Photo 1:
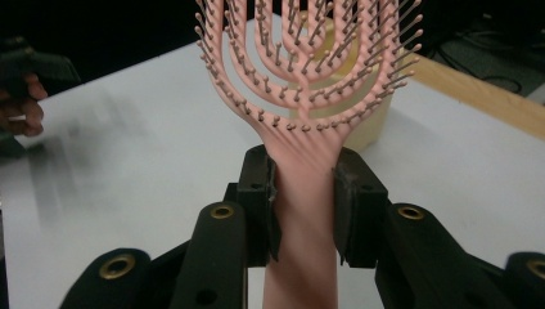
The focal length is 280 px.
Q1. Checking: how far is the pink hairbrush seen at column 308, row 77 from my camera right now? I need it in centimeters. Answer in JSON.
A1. {"value_cm": 8.5}

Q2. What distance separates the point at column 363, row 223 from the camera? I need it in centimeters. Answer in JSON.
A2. {"value_cm": 7.4}

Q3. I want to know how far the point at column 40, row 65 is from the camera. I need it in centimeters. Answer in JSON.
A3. {"value_cm": 27.6}

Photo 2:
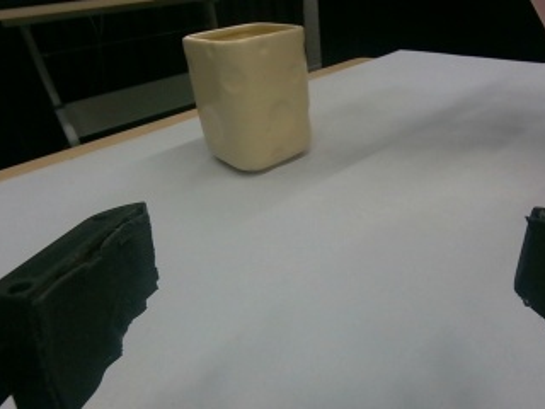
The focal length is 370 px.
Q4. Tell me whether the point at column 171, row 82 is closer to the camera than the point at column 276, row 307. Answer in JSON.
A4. {"value": false}

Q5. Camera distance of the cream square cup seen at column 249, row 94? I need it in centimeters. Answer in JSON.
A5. {"value_cm": 29.2}

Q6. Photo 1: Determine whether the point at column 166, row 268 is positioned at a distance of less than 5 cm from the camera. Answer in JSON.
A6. {"value": false}

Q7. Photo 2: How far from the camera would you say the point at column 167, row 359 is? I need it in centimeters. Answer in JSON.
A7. {"value_cm": 18.0}

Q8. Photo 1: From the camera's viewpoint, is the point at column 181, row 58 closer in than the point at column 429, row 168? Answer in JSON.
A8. {"value": false}

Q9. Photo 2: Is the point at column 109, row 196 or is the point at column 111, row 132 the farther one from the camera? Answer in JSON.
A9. {"value": "point at column 111, row 132"}

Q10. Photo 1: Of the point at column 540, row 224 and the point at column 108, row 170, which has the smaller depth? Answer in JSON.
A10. {"value": "point at column 540, row 224"}

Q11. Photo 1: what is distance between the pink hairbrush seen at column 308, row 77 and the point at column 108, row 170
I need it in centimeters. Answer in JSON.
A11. {"value_cm": 31.0}

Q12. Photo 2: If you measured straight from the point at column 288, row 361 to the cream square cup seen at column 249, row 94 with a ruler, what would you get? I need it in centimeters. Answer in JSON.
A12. {"value_cm": 20.2}

